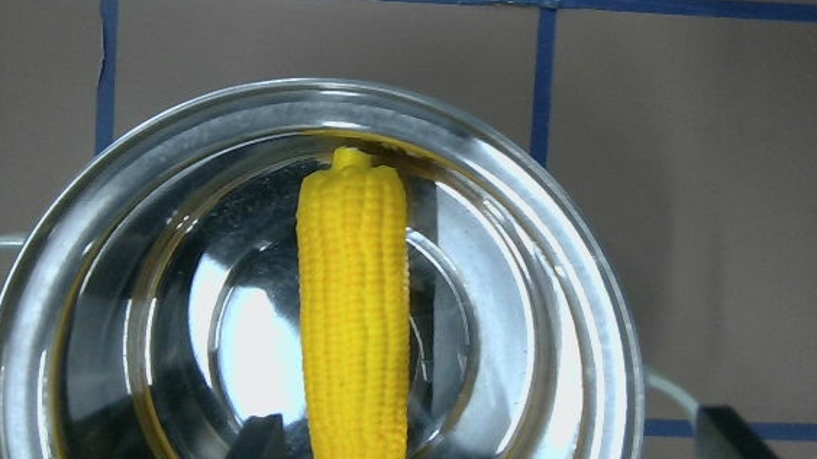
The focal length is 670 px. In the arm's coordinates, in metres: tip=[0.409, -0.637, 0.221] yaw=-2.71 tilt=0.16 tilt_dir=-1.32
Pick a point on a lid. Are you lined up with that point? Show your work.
Lid: pixel (145, 333)
Going straight down, the gripper lands at: (453, 315)
Error right in the picture: about -0.144 m
Error up in the picture: about 0.000 m
Picture right, in the arm's axes = (cos(yaw), sin(yaw)) = (cos(-2.71), sin(-2.71)) = (-0.908, -0.418)
Picture up, in the arm's axes = (-sin(yaw), cos(yaw)) = (0.418, -0.908)
Move = error right * picture right + error up * picture up = -0.144 * (-0.908, -0.418) + 0.000 * (0.418, -0.908) = (0.131, 0.060) m
Goal = tip + move = (0.409, -0.637) + (0.131, 0.060) = (0.540, -0.577) m
Distance to move = sqrt(0.131^2 + 0.060^2) = 0.144 m
Lined up (within 0.02 m)? 0.144 >= 0.02, so no
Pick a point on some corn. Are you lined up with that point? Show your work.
Corn: pixel (354, 201)
Going straight down, the gripper lands at: (453, 315)
Error right in the picture: about -0.043 m
Error up in the picture: about 0.058 m
Picture right, in the arm's axes = (cos(yaw), sin(yaw)) = (cos(-2.71), sin(-2.71)) = (-0.908, -0.418)
Picture up, in the arm's axes = (-sin(yaw), cos(yaw)) = (0.418, -0.908)
Move = error right * picture right + error up * picture up = -0.043 * (-0.908, -0.418) + 0.058 * (0.418, -0.908) = (0.063, -0.035) m
Goal = tip + move = (0.409, -0.637) + (0.063, -0.035) = (0.472, -0.672) m
Distance to move = sqrt(0.063^2 + (-0.035)^2) = 0.072 m
Lined up (within 0.02 m)? 0.072 >= 0.02, so no
